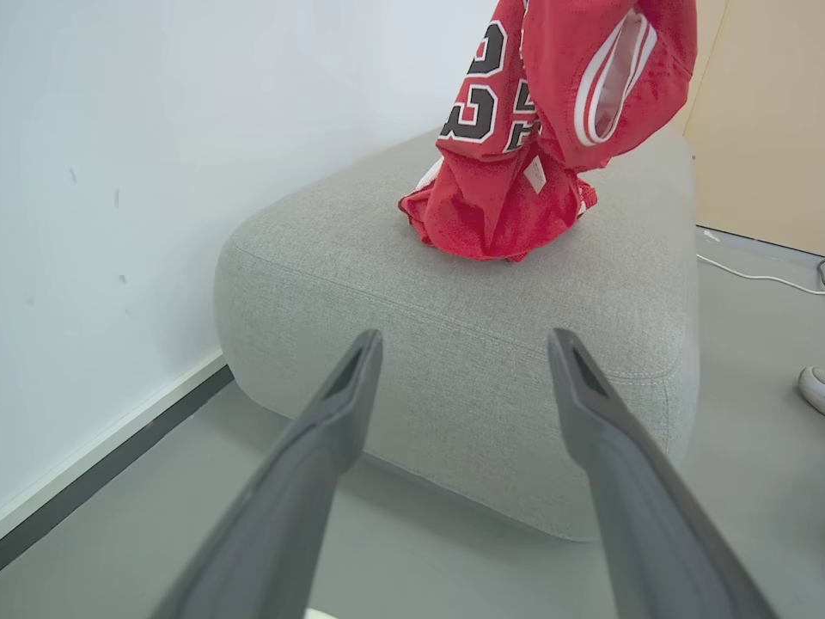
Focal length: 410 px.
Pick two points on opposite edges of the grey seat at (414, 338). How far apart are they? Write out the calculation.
True size ≈ 54.0 cm
Opposite edges: (222, 343), (697, 332)
Size in pixels = √((697 − 222)² + (343 − 332)²) = 475 px
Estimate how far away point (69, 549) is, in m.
0.47
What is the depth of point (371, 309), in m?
0.41
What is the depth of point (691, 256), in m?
0.55
